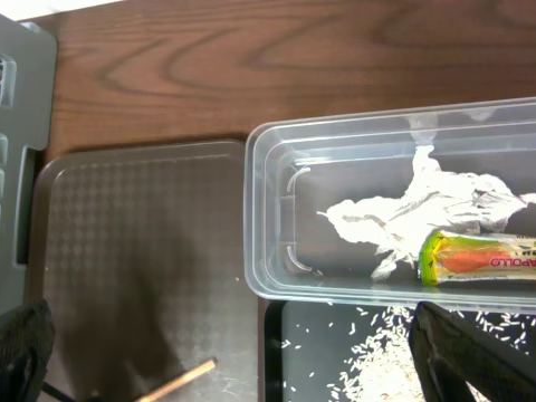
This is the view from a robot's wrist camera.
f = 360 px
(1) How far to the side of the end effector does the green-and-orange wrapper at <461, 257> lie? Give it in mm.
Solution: Right: 186 millimetres.
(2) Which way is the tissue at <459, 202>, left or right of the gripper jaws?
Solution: Right.
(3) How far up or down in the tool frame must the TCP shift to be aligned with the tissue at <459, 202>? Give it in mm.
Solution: Down: 54 millimetres.
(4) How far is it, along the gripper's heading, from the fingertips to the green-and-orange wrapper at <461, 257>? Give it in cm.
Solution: 17.1 centimetres.
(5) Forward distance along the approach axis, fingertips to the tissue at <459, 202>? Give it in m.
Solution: 0.197 metres.
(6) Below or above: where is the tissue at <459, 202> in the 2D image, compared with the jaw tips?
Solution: Above.
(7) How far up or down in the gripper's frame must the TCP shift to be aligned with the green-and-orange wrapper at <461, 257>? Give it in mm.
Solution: Down: 90 millimetres.
